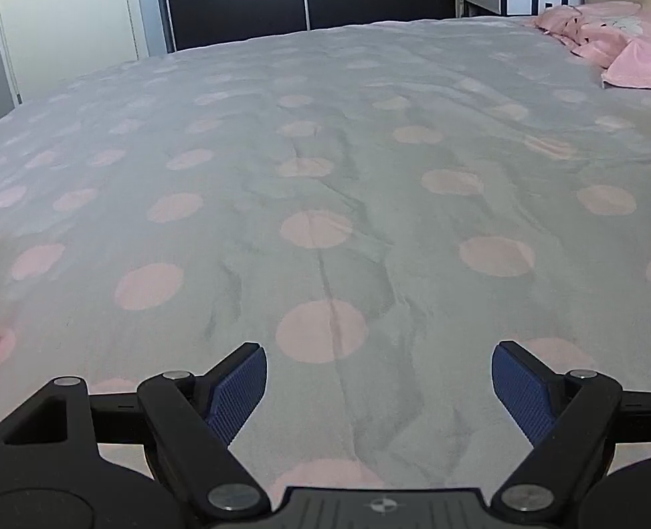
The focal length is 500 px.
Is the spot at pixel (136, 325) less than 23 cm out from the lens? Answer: No.
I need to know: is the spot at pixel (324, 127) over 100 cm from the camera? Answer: No.
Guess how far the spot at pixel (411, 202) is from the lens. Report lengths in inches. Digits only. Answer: 21.2
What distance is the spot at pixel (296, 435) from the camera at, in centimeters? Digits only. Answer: 31.7
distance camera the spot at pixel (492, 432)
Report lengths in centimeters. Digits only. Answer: 29.8
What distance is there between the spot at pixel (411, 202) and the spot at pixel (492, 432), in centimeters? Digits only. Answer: 29.9
